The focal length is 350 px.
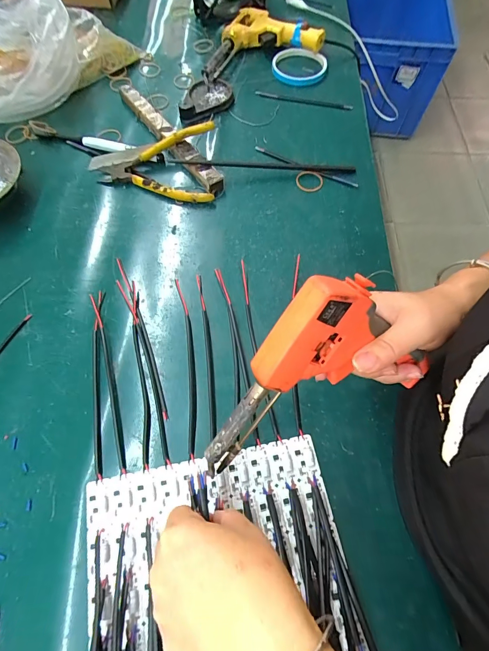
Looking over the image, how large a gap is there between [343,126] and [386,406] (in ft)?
1.288

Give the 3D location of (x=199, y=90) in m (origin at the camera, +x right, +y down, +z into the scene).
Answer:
(-0.064, -0.334, 0.490)

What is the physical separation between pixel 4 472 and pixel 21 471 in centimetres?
1.4

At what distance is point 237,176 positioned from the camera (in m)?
0.440

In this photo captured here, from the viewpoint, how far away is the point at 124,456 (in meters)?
0.305

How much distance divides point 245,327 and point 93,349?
0.502 ft

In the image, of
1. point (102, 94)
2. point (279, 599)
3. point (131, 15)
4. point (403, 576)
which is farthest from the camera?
point (131, 15)

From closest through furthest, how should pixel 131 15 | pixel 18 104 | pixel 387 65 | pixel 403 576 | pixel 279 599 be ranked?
pixel 279 599
pixel 403 576
pixel 18 104
pixel 131 15
pixel 387 65

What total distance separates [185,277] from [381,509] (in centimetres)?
29.0

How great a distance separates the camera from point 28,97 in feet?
1.393

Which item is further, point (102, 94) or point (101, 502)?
point (102, 94)

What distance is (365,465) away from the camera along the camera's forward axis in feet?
0.995

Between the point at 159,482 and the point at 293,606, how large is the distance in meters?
0.156

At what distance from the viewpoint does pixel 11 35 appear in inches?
17.05

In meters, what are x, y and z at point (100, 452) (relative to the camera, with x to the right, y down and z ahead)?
(-0.128, 0.113, 0.306)

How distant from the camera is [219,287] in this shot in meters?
0.376

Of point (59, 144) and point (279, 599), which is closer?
point (279, 599)

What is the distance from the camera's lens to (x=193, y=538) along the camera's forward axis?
0.198 meters

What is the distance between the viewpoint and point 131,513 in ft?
0.936

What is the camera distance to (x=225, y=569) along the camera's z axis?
18.4 cm

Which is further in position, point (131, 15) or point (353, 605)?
point (131, 15)

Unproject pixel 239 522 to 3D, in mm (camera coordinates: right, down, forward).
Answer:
(-4, 132, 232)

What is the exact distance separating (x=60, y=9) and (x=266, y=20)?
0.997 ft
